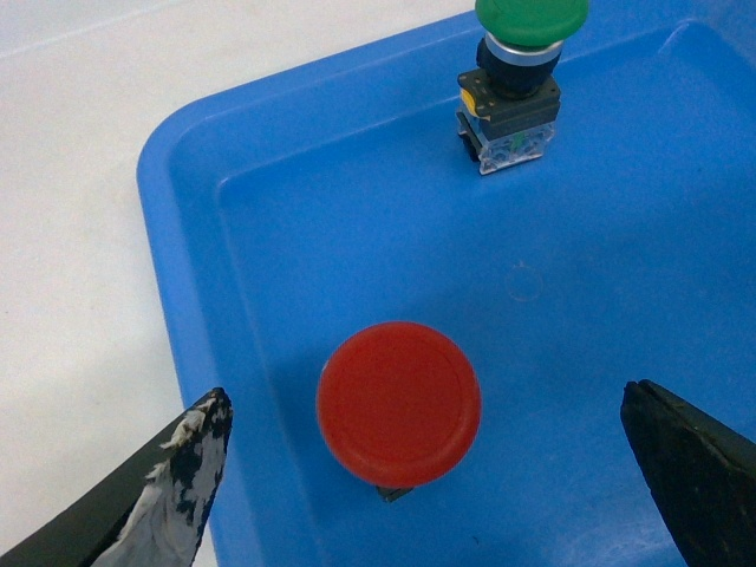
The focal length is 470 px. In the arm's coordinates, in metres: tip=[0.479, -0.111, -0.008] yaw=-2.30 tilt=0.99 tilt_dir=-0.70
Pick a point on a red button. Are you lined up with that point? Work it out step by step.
Red button: at (399, 404)
Going straight down, the gripper lands at: (431, 408)
Gap right in the picture ≈ -0.007 m
Gap up in the picture ≈ 0.002 m
Picture right, in the arm's axes = (cos(yaw), sin(yaw)) = (cos(-2.30), sin(-2.30)) = (-0.666, -0.746)
Picture up, in the arm's axes = (-sin(yaw), cos(yaw)) = (0.746, -0.666)
Move = gap right × picture right + gap up × picture up = -0.007 × (-0.666, -0.746) + 0.002 × (0.746, -0.666) = (0.006, 0.004) m
New position = tip + move = (0.479, -0.111) + (0.006, 0.004) = (0.485, -0.107) m
Length of the move = √(0.006² + 0.004²) = 0.007 m
Lined up (within 0.02 m)? 0.007 < 0.02, so yes
